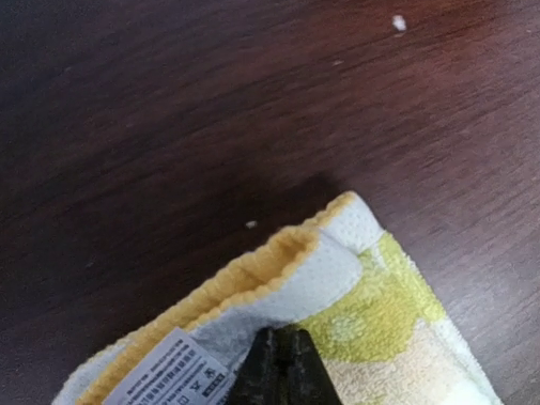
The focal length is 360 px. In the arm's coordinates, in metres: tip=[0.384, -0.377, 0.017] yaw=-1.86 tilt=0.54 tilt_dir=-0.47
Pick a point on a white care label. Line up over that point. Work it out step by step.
White care label: pixel (178, 373)
Spot straight below the gripper: (284, 345)
Error right in the image ≈ -0.027 m
Error up in the image ≈ -0.001 m
Image right, in the arm's axes = (cos(yaw), sin(yaw)) = (cos(-1.86), sin(-1.86)) = (-0.285, -0.958)
Image up, in the arm's axes = (-sin(yaw), cos(yaw)) = (0.958, -0.285)
Move = error right × image right + error up × image up = -0.027 × (-0.285, -0.958) + (-0.001) × (0.958, -0.285) = (0.007, 0.026) m
Target = tip + move = (0.384, -0.377) + (0.007, 0.026) = (0.391, -0.351) m
Distance to move = √(0.007² + 0.026²) = 0.027 m
Lined up before the move (within 0.02 m)? 0.027 ≥ 0.02, so no
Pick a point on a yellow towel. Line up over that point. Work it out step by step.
Yellow towel: pixel (334, 276)
Spot straight below the gripper: (284, 345)
Error right in the image ≈ 0.011 m
Error up in the image ≈ 0.024 m
Image right, in the arm's axes = (cos(yaw), sin(yaw)) = (cos(-1.86), sin(-1.86)) = (-0.285, -0.958)
Image up, in the arm's axes = (-sin(yaw), cos(yaw)) = (0.958, -0.285)
Move = error right × image right + error up × image up = 0.011 × (-0.285, -0.958) + 0.024 × (0.958, -0.285) = (0.020, -0.017) m
Target = tip + move = (0.384, -0.377) + (0.020, -0.017) = (0.404, -0.394) m
Distance to move = √(0.020² + (-0.017)²) = 0.026 m
Lined up before the move (within 0.02 m)? 0.026 ≥ 0.02, so no
